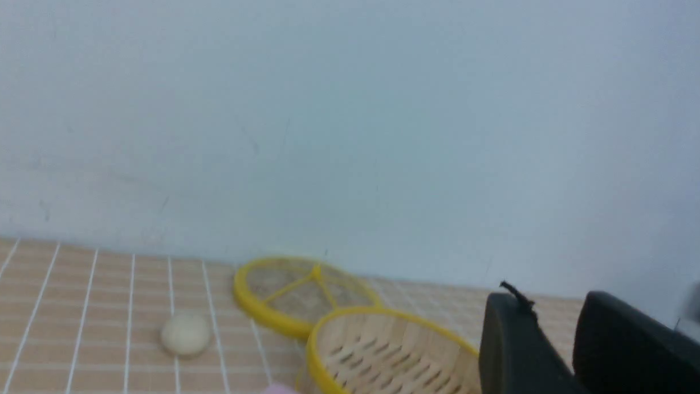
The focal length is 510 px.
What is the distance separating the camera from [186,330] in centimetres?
45.3

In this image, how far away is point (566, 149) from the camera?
0.76 metres

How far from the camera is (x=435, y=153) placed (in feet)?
2.29

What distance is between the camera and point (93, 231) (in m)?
0.60

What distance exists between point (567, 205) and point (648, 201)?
0.16 meters

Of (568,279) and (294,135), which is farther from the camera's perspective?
(568,279)

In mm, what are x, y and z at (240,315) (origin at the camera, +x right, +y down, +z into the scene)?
(-117, 126, 548)

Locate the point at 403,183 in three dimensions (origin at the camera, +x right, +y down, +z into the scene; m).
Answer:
(0.072, -0.019, 0.697)

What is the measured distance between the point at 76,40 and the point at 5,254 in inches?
9.25

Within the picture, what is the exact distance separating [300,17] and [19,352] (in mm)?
426

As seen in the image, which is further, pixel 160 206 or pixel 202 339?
pixel 160 206

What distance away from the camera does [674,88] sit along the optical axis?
2.553 feet

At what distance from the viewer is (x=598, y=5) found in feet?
2.28

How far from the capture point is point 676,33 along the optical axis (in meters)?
0.75

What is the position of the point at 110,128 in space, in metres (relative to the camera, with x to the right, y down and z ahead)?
(-0.261, -0.075, 0.567)

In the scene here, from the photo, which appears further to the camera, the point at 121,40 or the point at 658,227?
the point at 658,227

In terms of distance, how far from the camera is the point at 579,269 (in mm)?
843

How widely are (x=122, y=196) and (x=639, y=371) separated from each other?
592mm

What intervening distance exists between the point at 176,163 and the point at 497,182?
438mm

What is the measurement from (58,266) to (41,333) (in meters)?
0.12

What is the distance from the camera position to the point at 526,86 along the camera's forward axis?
27.74 inches

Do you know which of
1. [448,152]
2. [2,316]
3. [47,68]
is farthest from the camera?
[448,152]

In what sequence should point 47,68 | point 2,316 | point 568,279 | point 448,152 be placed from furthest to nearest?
point 568,279
point 448,152
point 47,68
point 2,316
